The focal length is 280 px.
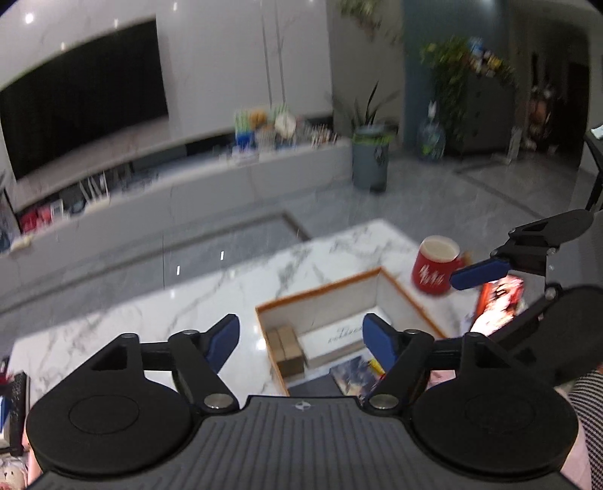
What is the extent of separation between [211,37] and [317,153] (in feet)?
3.370

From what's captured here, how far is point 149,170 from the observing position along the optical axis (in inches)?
60.56

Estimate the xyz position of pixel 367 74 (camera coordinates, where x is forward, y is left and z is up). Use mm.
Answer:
(1757, -466, 1314)

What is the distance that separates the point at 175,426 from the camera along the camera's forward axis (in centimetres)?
4.7

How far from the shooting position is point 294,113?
5.647ft

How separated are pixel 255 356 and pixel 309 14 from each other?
1.994 metres

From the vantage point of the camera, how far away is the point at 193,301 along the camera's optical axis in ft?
1.893

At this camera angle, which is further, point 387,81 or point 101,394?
point 387,81

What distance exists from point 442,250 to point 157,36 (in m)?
1.743

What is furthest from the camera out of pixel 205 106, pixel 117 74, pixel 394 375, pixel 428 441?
pixel 205 106

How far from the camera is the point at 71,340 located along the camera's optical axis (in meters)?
0.478

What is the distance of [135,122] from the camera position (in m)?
1.271

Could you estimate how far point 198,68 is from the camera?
1.320 meters

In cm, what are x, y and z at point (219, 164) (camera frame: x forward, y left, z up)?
(155.6, 50.0, 51.4)

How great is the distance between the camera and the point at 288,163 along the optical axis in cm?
168.0

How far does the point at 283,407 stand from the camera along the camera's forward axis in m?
0.058

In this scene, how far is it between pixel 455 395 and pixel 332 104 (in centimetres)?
203.5

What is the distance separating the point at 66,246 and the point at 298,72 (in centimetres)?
185.8

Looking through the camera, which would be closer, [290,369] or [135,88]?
[290,369]

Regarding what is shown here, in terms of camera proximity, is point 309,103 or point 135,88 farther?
point 309,103

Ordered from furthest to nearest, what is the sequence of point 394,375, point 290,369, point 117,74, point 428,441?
point 117,74 → point 290,369 → point 394,375 → point 428,441

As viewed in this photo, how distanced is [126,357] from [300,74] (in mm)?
1935

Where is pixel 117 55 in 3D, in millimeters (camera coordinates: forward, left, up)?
(990, 1024, 1070)
